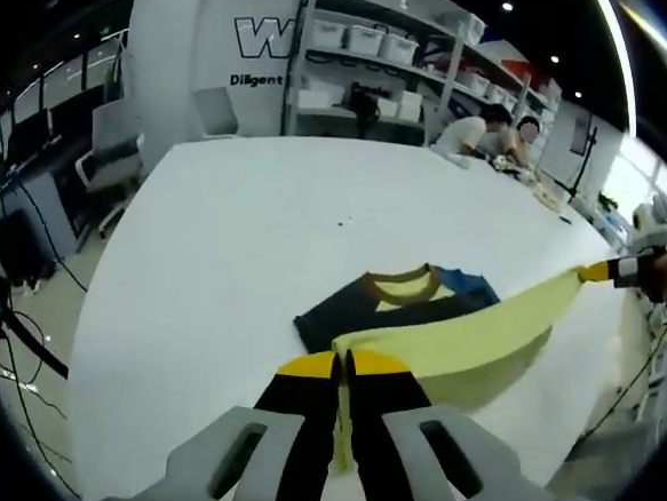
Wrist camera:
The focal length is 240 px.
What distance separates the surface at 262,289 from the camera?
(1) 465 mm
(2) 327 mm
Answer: (2)
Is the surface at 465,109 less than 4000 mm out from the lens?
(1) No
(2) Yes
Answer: (2)
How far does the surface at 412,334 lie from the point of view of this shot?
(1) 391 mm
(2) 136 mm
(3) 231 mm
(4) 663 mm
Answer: (2)
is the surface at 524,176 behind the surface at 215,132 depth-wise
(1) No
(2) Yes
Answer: (1)
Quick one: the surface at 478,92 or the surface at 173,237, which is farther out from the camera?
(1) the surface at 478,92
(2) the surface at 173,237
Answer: (1)
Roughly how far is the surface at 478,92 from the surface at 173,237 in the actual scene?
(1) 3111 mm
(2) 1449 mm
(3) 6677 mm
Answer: (1)
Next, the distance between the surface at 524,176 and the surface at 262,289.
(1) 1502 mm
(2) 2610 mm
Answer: (1)
